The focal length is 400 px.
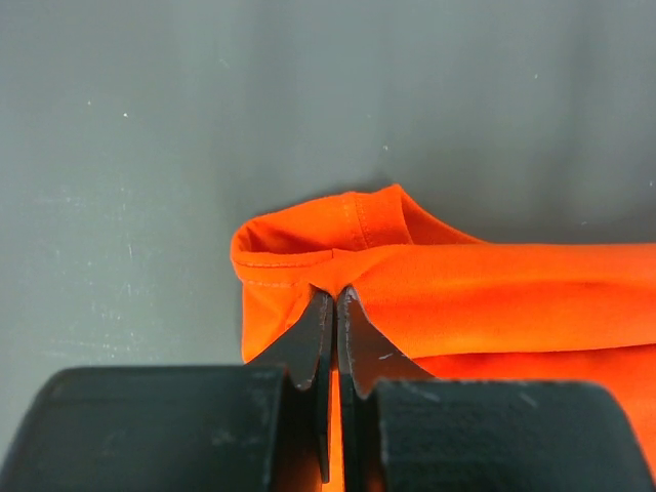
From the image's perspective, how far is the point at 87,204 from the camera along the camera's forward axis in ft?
0.556

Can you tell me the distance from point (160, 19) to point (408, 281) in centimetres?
14.3

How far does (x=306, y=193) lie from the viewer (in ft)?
0.584

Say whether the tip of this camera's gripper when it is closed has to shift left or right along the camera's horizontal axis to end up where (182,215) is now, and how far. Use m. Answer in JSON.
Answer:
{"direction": "left", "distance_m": 0.067}

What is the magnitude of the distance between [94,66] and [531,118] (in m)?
0.188

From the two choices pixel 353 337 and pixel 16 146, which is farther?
pixel 16 146

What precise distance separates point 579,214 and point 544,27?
87 millimetres

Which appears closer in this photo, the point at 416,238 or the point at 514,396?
the point at 514,396

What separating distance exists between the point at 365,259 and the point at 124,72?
123mm

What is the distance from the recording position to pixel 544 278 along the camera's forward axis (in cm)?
16.5

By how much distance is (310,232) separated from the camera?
0.556ft

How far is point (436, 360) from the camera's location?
0.174 metres

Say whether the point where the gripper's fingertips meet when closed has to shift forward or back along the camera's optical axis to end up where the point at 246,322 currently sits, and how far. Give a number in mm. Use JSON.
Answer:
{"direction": "forward", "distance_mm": 24}

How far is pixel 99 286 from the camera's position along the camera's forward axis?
0.581ft

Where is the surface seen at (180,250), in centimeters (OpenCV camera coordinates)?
(-6.8, 0.2, 17.8)

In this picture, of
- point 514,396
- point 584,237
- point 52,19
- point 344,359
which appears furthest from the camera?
point 584,237

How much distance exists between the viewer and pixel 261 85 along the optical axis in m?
0.166

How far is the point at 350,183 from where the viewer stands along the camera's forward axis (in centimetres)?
17.9

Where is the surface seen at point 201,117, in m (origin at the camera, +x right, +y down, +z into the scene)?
(-0.055, -0.054, 0.167)

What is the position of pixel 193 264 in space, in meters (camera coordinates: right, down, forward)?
(-0.063, 0.008, 0.179)

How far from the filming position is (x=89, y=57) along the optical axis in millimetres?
157

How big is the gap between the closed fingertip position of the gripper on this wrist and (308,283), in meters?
0.013

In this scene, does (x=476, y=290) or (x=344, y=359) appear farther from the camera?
(x=476, y=290)

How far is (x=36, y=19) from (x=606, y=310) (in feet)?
0.853

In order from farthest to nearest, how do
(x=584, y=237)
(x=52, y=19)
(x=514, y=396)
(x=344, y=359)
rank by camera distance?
(x=584, y=237) → (x=52, y=19) → (x=344, y=359) → (x=514, y=396)

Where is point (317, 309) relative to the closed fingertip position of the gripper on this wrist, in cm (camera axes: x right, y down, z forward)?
(-0.6, -0.1, -3.0)

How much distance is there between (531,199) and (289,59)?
0.127 meters
